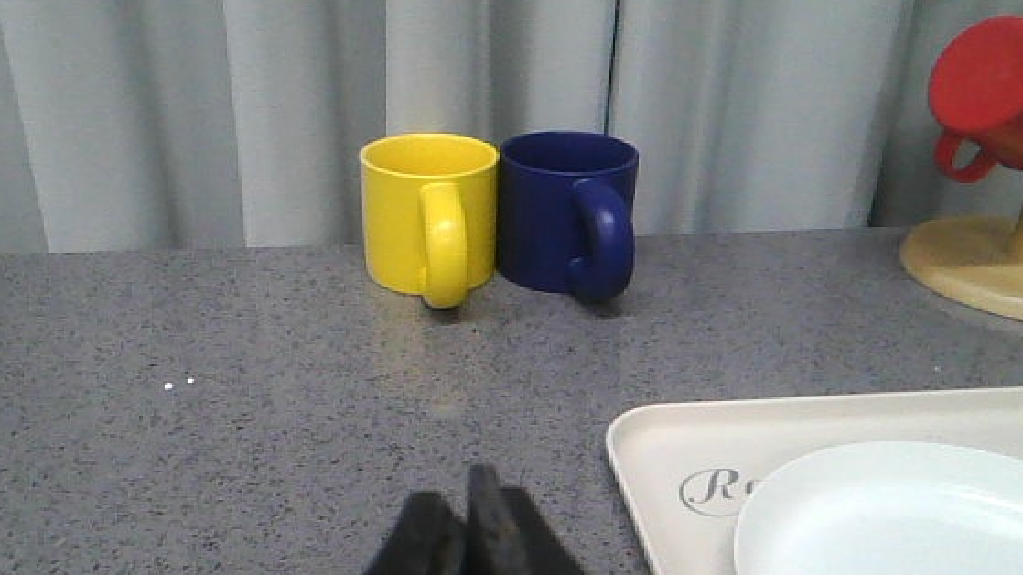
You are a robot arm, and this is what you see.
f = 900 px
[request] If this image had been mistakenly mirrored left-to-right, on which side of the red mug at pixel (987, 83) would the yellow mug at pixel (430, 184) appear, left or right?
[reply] Right.
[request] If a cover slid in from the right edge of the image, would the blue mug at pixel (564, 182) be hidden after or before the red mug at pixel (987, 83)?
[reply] After.
